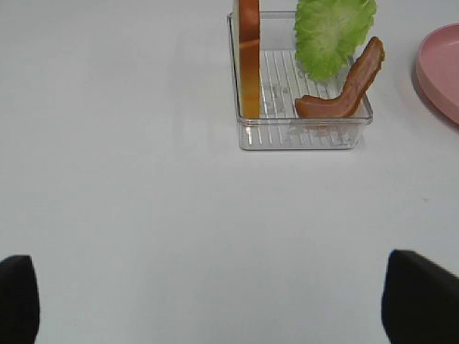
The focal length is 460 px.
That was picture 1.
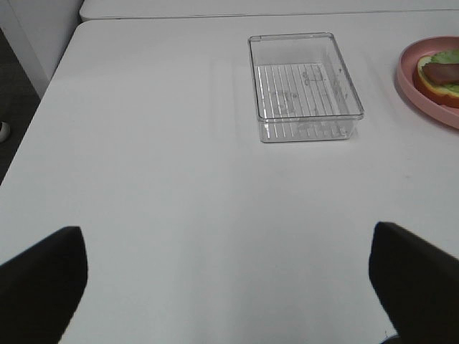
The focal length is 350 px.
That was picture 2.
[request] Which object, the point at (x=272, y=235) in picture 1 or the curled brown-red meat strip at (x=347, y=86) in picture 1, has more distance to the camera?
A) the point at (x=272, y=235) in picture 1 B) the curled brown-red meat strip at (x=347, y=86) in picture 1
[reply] B
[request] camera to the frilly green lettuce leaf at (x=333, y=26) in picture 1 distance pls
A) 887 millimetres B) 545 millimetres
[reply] B
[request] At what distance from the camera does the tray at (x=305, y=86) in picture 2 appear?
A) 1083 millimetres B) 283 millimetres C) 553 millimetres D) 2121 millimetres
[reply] C
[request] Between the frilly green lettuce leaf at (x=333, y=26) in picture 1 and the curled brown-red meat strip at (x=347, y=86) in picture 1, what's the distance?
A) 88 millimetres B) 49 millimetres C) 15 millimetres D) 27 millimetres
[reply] A
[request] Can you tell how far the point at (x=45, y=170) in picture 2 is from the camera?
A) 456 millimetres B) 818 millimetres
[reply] A
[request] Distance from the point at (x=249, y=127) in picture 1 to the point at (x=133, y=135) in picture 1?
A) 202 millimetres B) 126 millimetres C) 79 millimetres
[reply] B
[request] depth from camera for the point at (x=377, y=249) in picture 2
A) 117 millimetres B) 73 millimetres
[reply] A
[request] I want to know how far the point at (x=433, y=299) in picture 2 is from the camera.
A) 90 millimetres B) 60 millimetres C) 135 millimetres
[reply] A
